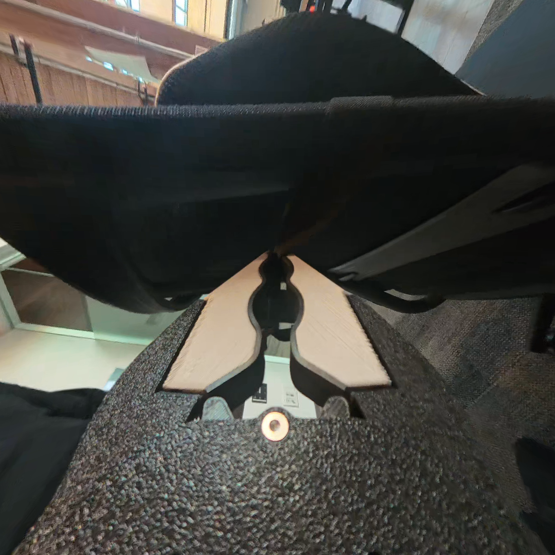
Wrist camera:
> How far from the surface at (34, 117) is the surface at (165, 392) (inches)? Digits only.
4.2
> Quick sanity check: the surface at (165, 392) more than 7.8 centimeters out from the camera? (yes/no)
no
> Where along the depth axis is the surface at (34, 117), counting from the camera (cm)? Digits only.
8.3
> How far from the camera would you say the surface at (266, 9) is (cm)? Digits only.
412.9
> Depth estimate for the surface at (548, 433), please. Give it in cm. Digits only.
57.7
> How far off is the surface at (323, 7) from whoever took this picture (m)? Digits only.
1.917
